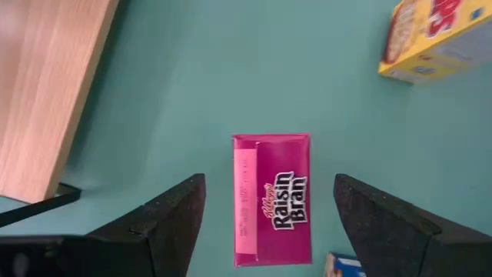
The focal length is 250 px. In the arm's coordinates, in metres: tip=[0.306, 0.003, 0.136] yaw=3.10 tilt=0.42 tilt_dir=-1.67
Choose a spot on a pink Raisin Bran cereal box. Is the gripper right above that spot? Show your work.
Pink Raisin Bran cereal box: at (272, 208)
Going straight down, the gripper lands at: (266, 180)
Error right in the picture ≈ 0.004 m
Error up in the picture ≈ -0.015 m
Picture right, in the arm's axes = (cos(yaw), sin(yaw)) = (cos(3.10), sin(3.10)) = (-0.999, 0.042)
Picture up, in the arm's axes = (-sin(yaw), cos(yaw)) = (-0.042, -0.999)
Move = error right * picture right + error up * picture up = 0.004 * (-0.999, 0.042) + (-0.015) * (-0.042, -0.999) = (-0.003, 0.015) m
Goal = tip + move = (0.306, 0.003) + (-0.003, 0.015) = (0.303, 0.018) m
Length of the move = sqrt((-0.003)^2 + 0.015^2) = 0.015 m
Lined up (within 0.02 m)? 0.015 < 0.02, so yes
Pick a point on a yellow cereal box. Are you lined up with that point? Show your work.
Yellow cereal box: at (440, 35)
Going straight down, the gripper lands at: (266, 180)
Error right in the picture ≈ 0.131 m
Error up in the picture ≈ 0.100 m
Picture right, in the arm's axes = (cos(yaw), sin(yaw)) = (cos(3.10), sin(3.10)) = (-0.999, 0.042)
Picture up, in the arm's axes = (-sin(yaw), cos(yaw)) = (-0.042, -0.999)
Move = error right * picture right + error up * picture up = 0.131 * (-0.999, 0.042) + 0.100 * (-0.042, -0.999) = (-0.135, -0.094) m
Goal = tip + move = (0.306, 0.003) + (-0.135, -0.094) = (0.171, -0.091) m
Length of the move = sqrt((-0.135)^2 + (-0.094)^2) = 0.165 m
Lined up (within 0.02 m)? 0.165 >= 0.02, so no
